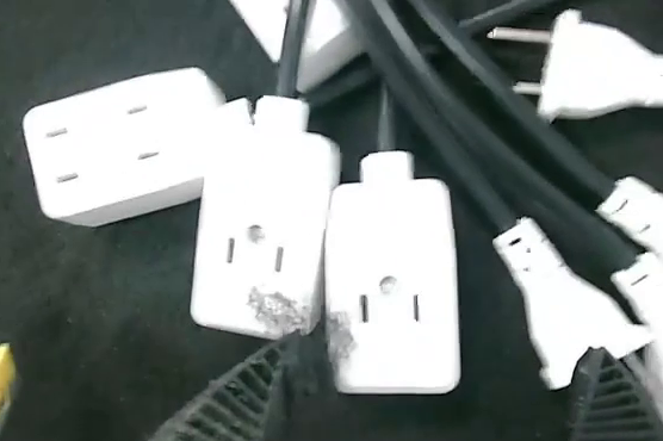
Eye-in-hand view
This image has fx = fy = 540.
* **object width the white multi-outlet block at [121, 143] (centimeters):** 3.2
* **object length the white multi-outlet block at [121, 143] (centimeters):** 4.7
